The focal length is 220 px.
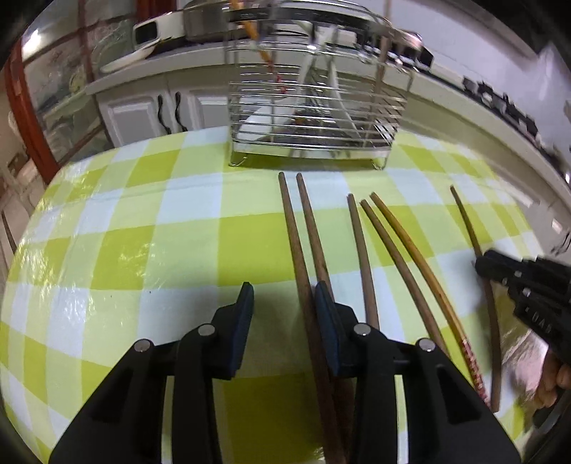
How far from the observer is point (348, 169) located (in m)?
0.208

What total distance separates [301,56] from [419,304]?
1.272 ft

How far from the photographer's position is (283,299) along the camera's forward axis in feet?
0.426

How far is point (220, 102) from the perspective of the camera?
0.420 m

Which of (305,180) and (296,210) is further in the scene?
(305,180)

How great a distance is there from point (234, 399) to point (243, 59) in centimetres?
46.6

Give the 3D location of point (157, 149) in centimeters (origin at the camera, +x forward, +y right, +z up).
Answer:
(22.7, -15.9, 10.7)

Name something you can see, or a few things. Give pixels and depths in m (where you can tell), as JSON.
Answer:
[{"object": "tabletop", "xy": [143, 232], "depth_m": 0.154}, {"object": "dark chopstick", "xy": [293, 232], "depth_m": 0.158}, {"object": "wire rack", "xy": [311, 118]}]

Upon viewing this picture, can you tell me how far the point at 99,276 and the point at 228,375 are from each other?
14.4cm

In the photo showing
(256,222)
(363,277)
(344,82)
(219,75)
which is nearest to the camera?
(363,277)

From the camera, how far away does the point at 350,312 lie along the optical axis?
90 mm

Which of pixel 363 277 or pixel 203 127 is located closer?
pixel 363 277

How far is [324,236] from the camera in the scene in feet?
0.520

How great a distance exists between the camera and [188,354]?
63 millimetres

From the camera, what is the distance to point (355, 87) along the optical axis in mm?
320

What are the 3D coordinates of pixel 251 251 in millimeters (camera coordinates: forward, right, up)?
(149, -23, -11)

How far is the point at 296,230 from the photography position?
159 mm

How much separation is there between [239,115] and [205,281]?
13.3cm
